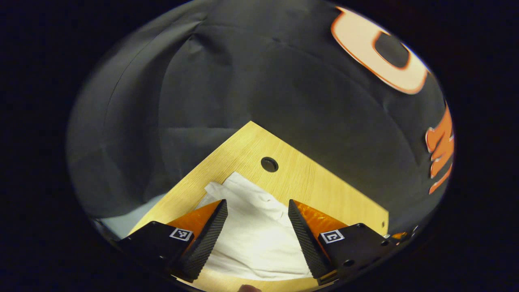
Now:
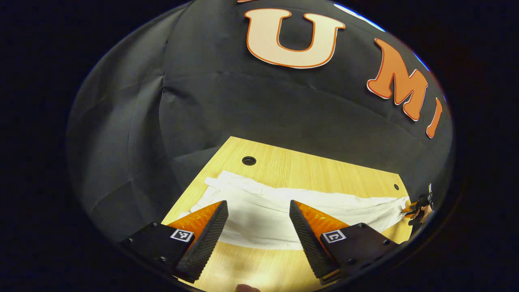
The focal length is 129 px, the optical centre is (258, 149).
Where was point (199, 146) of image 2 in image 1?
[204, 121]
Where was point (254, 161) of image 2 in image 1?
[275, 167]
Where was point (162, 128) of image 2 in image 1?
[166, 86]
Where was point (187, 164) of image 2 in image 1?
[183, 141]
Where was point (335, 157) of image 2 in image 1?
[353, 185]
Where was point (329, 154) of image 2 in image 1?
[350, 180]
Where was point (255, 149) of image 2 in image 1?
[278, 149]
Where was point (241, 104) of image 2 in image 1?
[290, 88]
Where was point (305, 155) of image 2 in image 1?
[327, 173]
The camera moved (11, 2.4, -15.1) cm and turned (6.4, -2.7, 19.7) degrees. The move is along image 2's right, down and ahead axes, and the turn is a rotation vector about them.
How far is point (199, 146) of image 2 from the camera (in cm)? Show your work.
Same point in image 1: (204, 121)
Lens distortion: too large to triangulate
Estimated depth ≈ 59.3 cm
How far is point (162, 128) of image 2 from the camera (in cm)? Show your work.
Same point in image 1: (166, 86)
Lens distortion: too large to triangulate
Estimated depth ≈ 43.7 cm
